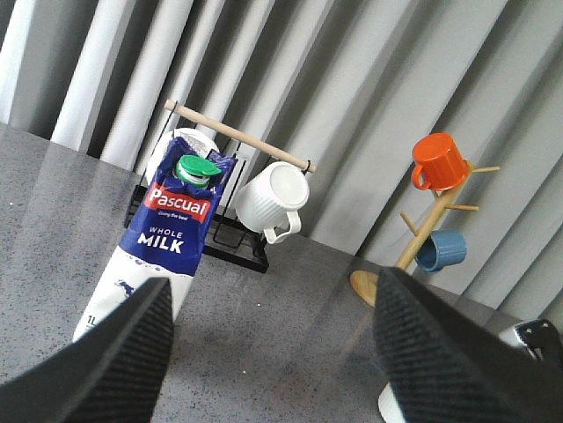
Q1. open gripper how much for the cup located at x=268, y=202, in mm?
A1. 113

